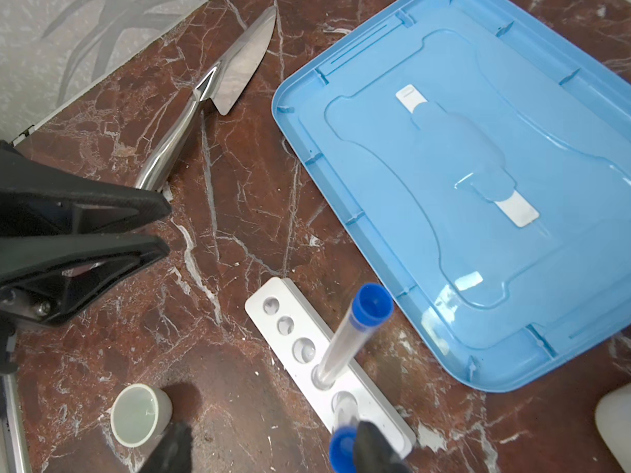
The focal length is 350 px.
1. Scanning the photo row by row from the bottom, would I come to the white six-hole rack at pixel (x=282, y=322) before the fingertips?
no
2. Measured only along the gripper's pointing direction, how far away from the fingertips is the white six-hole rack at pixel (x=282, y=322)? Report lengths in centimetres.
15.4
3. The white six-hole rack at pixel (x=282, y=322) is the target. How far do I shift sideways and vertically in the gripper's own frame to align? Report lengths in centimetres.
1.4 right; 9.1 down
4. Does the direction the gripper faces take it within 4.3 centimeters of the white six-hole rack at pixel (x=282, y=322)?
no
